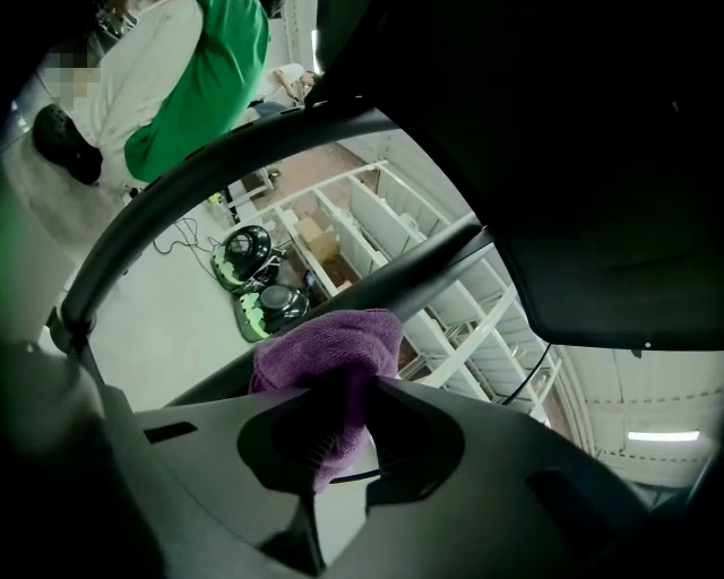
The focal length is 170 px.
If you measured from the camera, how much farther would the spot at pixel (330, 255) be than the purple cloth at (329, 340) in m?
=> 1.38 m
Please report the distance between the lens and the spot at pixel (386, 329). Give it in m.
=> 0.10 m
If I'm looking through this camera, how far away is the spot at pixel (285, 258) in m?
=> 1.18 m
